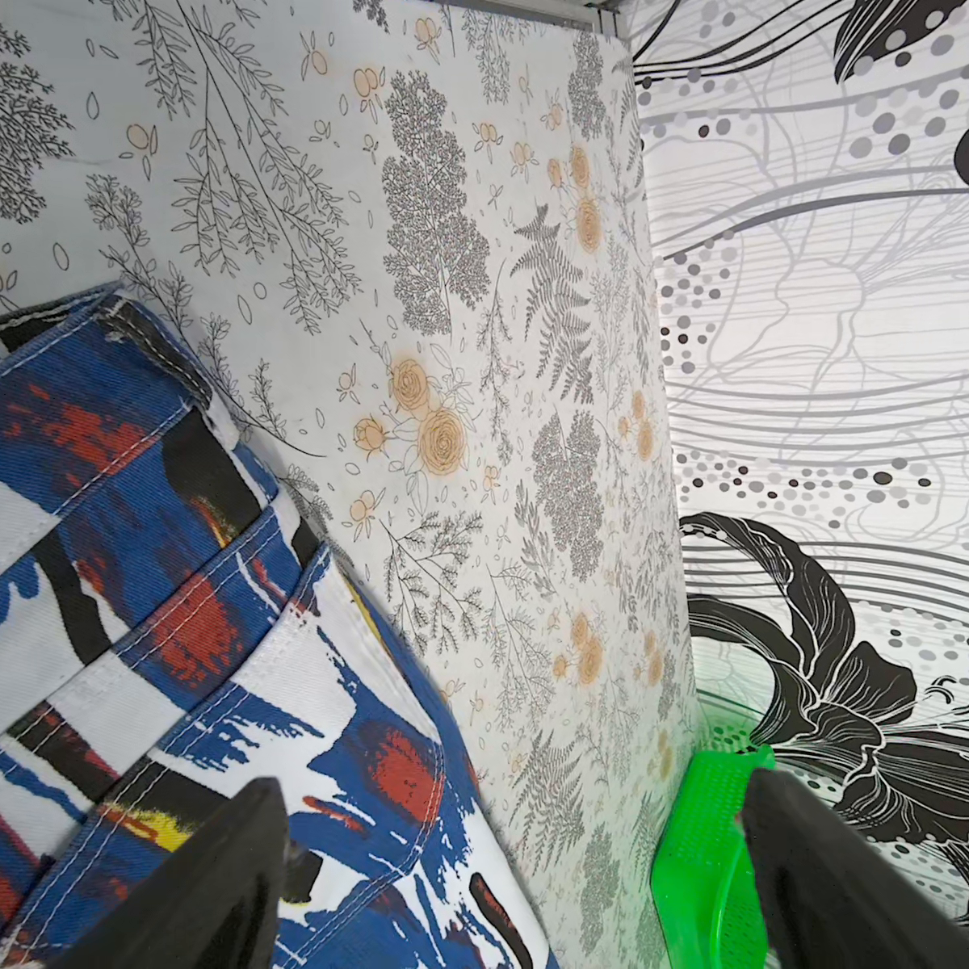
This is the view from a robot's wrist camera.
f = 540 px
Q: What's the camera depth reading for the pants seen at column 63, row 589?
A: 17.2 cm.
Q: Which side would I find the pants seen at column 63, row 589 on relative to my fingers, left or right?
A: Left.
